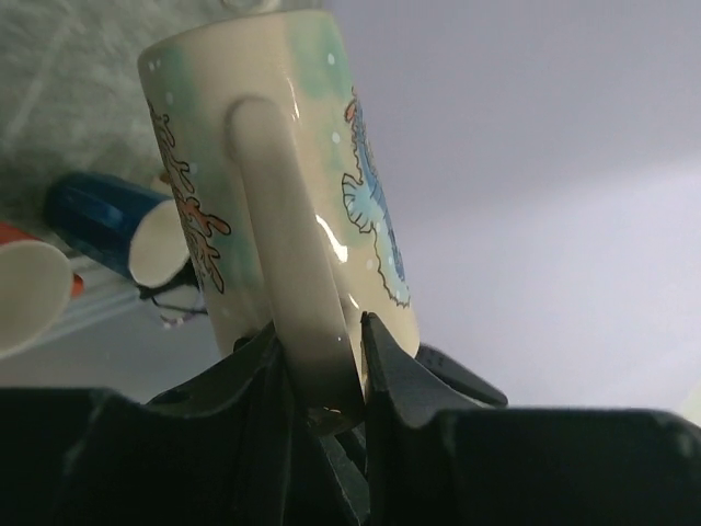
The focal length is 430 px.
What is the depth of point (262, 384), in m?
0.084
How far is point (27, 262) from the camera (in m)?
0.307
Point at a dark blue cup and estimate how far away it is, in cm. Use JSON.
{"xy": [123, 224], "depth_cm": 34.5}
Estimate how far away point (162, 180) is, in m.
0.501
